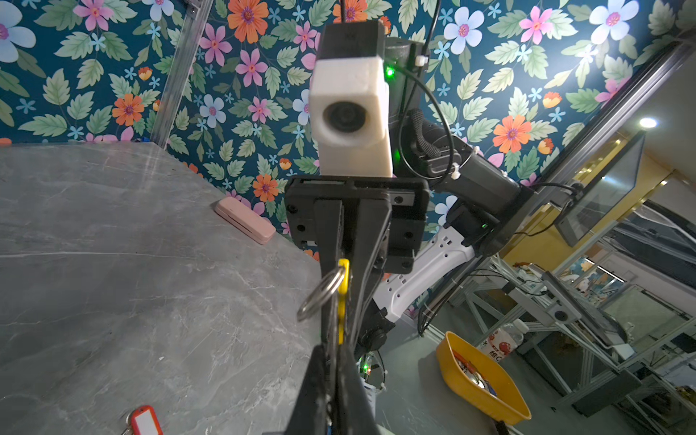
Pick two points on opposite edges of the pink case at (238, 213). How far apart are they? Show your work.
True size ≈ 17.0 cm
Edge pixels: (218, 200), (272, 237)
Size in pixels = sqrt((272 - 218)^2 + (237 - 200)^2) = 65 px
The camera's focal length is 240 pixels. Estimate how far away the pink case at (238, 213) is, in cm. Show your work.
Depth = focal length * true size / size in pixels = 240 * 17.0 / 65 = 62.8 cm
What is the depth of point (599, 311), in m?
0.614
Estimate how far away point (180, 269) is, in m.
0.465
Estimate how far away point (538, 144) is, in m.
0.625
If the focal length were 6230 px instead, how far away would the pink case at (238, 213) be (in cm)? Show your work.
Depth = focal length * true size / size in pixels = 6230 * 17.0 / 65 = 1629.4 cm
